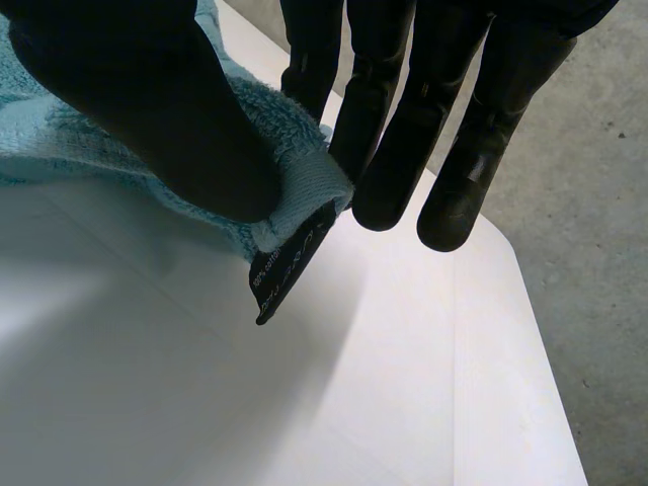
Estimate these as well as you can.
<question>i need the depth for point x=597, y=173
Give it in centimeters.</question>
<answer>It's roughly 58.4cm from the lens.</answer>
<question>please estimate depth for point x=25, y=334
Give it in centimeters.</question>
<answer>That's 11.7cm.</answer>
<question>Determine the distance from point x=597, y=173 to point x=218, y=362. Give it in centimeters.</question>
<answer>~64.0cm</answer>
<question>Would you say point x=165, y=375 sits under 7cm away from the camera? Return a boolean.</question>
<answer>false</answer>
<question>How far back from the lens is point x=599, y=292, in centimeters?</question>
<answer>It's 65.0cm away.</answer>
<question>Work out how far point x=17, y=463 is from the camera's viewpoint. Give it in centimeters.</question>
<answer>I'd say 9.8cm.</answer>
